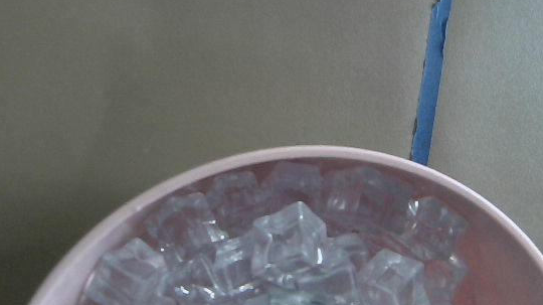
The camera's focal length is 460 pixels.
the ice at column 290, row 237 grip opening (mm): 25
